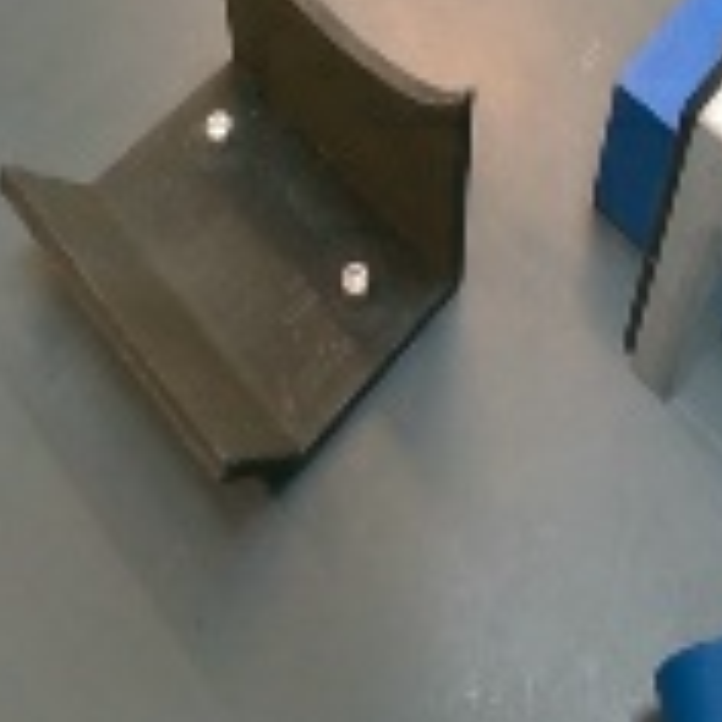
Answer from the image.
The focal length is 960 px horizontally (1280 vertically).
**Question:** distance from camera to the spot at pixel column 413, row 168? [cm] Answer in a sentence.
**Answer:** From where the picture was taken, the spot at pixel column 413, row 168 is about 31.3 cm away.

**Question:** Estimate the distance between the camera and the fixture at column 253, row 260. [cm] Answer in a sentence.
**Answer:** The distance from the camera to the fixture at column 253, row 260 is 34.1 cm.

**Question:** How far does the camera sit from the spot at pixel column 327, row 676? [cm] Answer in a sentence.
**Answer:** The spot at pixel column 327, row 676 sits 28.9 cm from the camera.

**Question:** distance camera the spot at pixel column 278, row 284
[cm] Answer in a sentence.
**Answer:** The depth at the spot at pixel column 278, row 284 is 33.6 cm.

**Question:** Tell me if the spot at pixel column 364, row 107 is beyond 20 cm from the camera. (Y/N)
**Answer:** Y.

